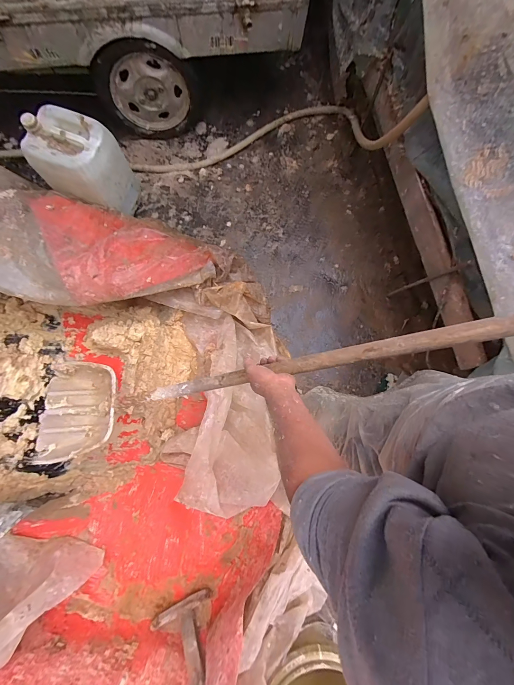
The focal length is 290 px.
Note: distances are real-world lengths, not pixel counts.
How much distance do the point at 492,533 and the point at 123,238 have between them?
4.103 ft

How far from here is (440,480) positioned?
24.5cm

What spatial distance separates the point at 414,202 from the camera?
1.026 meters

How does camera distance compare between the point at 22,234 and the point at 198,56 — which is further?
the point at 198,56

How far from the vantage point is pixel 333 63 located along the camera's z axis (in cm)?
153.7

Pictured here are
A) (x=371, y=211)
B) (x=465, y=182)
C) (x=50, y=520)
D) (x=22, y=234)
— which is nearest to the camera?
(x=465, y=182)

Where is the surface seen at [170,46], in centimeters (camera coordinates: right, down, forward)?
(-33.9, -115.9, 115.0)

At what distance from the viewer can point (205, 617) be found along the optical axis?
1141 millimetres

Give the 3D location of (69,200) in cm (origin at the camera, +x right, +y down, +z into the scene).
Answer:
(-71.6, -54.5, 112.4)

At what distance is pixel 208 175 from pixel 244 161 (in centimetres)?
20.1

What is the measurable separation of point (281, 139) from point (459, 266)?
1.190 meters

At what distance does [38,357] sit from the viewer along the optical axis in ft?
4.155

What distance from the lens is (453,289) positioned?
0.907 meters

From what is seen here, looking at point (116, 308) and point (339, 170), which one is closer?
point (116, 308)

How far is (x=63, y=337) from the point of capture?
4.276 ft

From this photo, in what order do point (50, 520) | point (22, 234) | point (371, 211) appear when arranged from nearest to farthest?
point (22, 234), point (50, 520), point (371, 211)

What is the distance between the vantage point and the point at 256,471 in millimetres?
961

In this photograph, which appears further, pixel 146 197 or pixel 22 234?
pixel 146 197

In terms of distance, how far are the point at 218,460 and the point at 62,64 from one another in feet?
5.374

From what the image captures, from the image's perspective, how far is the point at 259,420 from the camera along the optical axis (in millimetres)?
1008

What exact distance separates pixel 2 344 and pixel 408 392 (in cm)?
156.7

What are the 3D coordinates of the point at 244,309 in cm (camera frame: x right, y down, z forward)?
(-5.0, -13.0, 115.9)

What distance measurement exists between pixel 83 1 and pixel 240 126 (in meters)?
0.753
